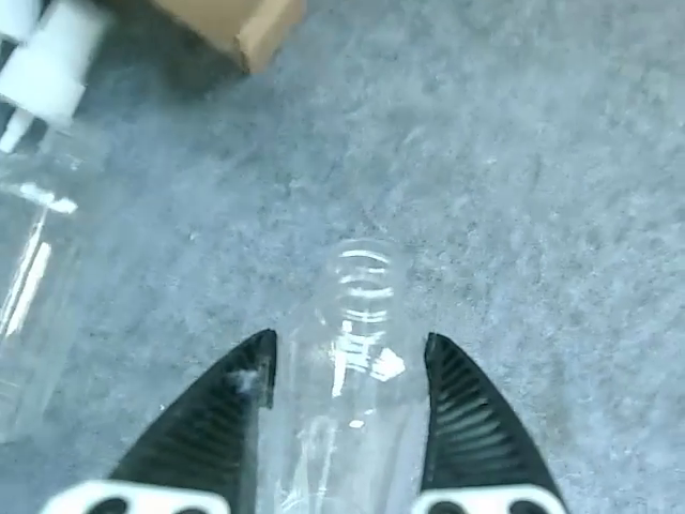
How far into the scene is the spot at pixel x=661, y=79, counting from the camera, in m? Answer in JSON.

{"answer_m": 0.196}

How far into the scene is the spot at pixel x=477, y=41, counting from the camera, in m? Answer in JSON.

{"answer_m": 0.185}

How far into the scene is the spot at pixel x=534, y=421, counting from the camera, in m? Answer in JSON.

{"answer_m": 0.216}

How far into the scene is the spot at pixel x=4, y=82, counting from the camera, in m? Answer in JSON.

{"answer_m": 0.153}

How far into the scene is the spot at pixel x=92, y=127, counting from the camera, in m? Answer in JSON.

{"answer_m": 0.175}

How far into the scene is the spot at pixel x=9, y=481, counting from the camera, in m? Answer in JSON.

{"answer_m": 0.192}

